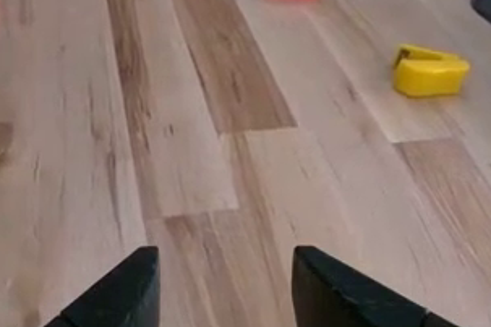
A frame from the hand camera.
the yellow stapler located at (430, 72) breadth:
2.7 cm.
